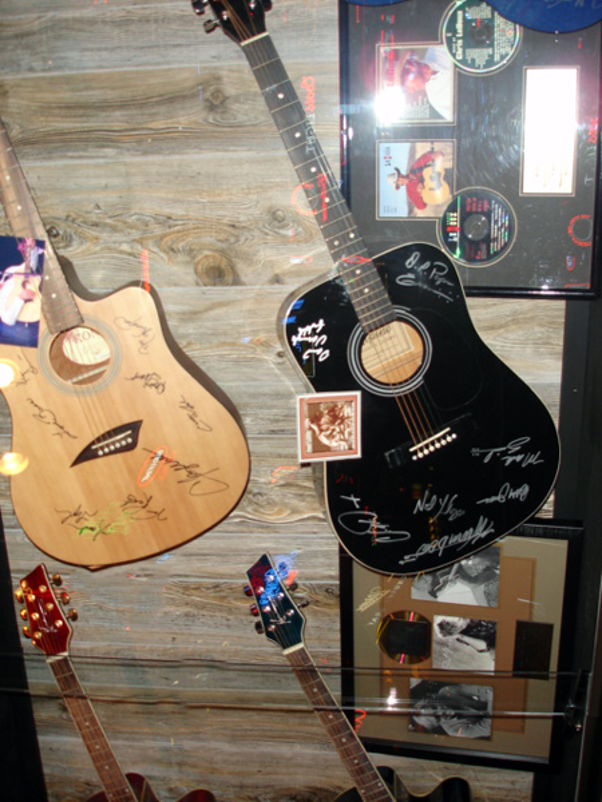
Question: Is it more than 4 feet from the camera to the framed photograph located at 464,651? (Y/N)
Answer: Y

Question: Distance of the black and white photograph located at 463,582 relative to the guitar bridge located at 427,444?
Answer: It's about 0.8 feet.

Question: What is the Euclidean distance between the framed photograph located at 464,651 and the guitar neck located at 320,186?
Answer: That's roughly 2.5 feet.

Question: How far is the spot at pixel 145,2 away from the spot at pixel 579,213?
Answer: I'd say 2.2 feet.

